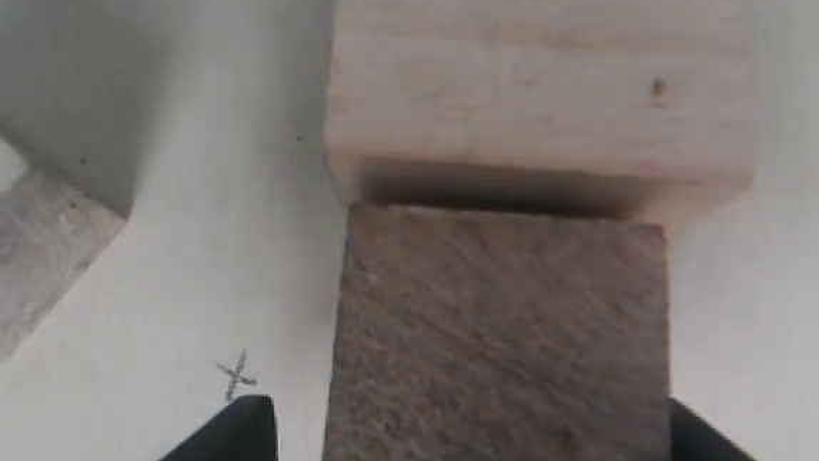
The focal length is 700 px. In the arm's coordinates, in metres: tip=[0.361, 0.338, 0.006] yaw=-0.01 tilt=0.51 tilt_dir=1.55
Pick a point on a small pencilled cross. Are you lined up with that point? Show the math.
Small pencilled cross: pixel (238, 376)
Going straight down, the gripper lands at: (451, 440)
Gap right in the image ≈ -0.044 m
Gap up in the image ≈ 0.011 m
Image right, in the arm's axes = (cos(yaw), sin(yaw)) = (cos(-0.01), sin(-0.01)) = (1.000, -0.010)
Image up, in the arm's axes = (-sin(yaw), cos(yaw)) = (0.010, 1.000)
Move = gap right * image right + gap up * image up = -0.044 * (1.000, -0.010) + 0.011 * (0.010, 1.000) = (-0.044, 0.011) m
Target = tip + move = (0.361, 0.338) + (-0.044, 0.011) = (0.317, 0.349) m
Distance to move = sqrt((-0.044)^2 + 0.011^2) = 0.045 m
Lined up (within 0.02 m)? 0.045 >= 0.02, so no
